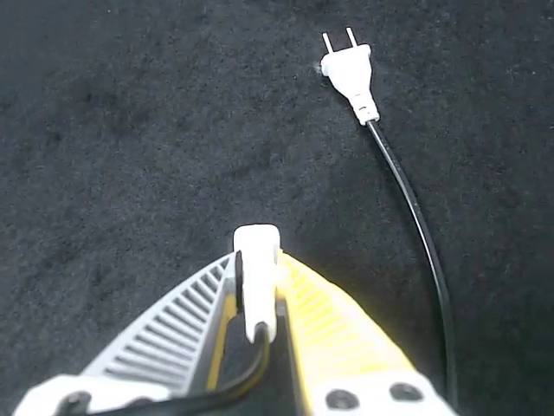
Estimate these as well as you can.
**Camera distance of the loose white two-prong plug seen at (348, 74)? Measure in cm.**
Roughly 19.6 cm from the viewpoint.

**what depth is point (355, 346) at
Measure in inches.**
Depth: 3.5 in.

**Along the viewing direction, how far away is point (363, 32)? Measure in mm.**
I'd say 213 mm.

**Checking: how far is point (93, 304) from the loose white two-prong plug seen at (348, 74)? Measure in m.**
Estimated: 0.164 m.

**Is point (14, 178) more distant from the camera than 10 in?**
no

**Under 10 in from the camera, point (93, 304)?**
yes

